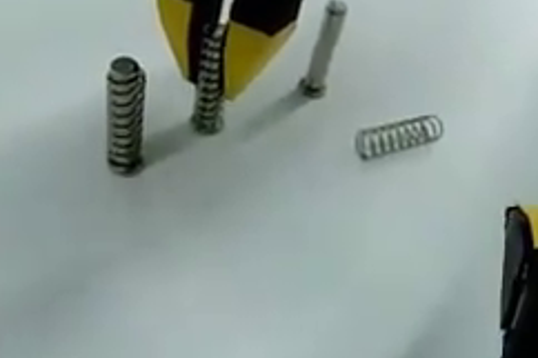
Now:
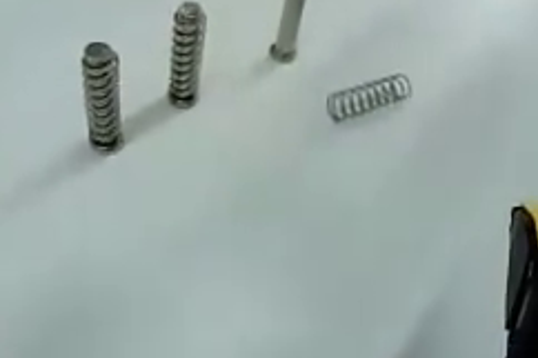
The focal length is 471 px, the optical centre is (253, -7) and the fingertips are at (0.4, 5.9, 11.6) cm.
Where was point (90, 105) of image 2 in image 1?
[111, 123]
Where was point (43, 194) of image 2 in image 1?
[57, 209]
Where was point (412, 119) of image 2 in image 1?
[441, 160]
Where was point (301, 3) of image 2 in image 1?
[334, 37]
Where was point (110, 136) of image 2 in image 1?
[129, 158]
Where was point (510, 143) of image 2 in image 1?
[536, 187]
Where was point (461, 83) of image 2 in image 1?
[491, 127]
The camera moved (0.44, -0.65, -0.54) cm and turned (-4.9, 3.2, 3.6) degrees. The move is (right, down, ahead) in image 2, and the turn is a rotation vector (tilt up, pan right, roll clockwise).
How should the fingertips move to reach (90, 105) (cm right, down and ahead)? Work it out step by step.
Same point in image 1: (111, 123)
Lens distortion: large, but it mostly cancels out here
With the camera's turn undone = (111, 123) rotated by (4.9, -3.2, -3.6) degrees = (92, 92)
Shift in y = 92 − 105 = -13 px
Pixels from centre = 92 − (-7) = 99 px
Depth = (focal length × move down − pixels from centre × move ahead) / shift = (471 × (-0.65) − 99 × (-0.54)) / (-13) = (-306.15 − (-53.46)) / (-13) = -252.69 / (-13) = 19.4 cm
Right of the camera ≈ -7.2 cm
Down from the camera ≈ 4.9 cm
Offset = (right, down, depth) − fingertips = (-7.2, 4.9, 19.4) − (0.4, 5.9, 11.6) = (-7.6, -1.0, 7.8) cm
Would closing now pinch that exact spot? no
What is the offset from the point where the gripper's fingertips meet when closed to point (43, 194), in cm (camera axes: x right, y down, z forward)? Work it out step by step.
Same point in image 1: (57, 209)
Lens distortion: too large to triangulate
Depth by eye ≈ 17.9 cm
Right of the camera ≈ -9.3 cm
Down from the camera ≈ 8.8 cm
Offset = (right, down, depth) − fingertips = (-9.3, 8.8, 17.9) − (0.4, 5.9, 11.6) = (-9.7, 2.9, 6.3) cm
Would closing now pinch that exact spot? no
